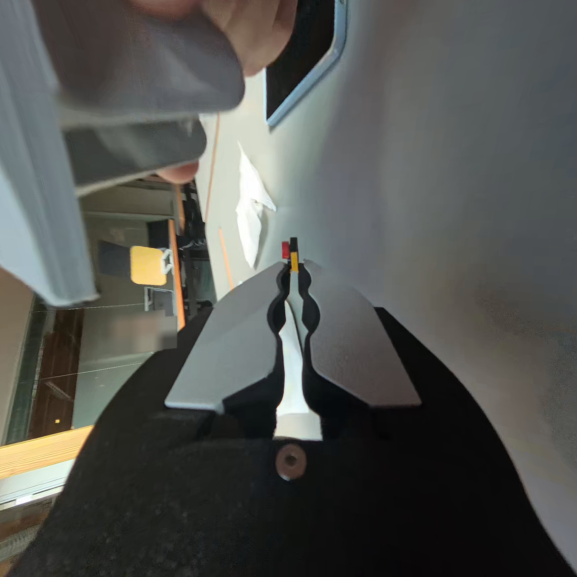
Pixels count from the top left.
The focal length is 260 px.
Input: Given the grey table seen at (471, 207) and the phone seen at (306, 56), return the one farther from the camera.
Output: The phone
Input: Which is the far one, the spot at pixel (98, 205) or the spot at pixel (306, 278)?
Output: The spot at pixel (98, 205)
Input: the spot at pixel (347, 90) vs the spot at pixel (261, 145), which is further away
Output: The spot at pixel (261, 145)
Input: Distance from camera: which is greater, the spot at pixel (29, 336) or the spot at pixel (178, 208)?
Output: The spot at pixel (29, 336)
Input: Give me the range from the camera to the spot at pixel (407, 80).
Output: 151 millimetres
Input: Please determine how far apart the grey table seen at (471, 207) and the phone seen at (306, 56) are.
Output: 215 millimetres
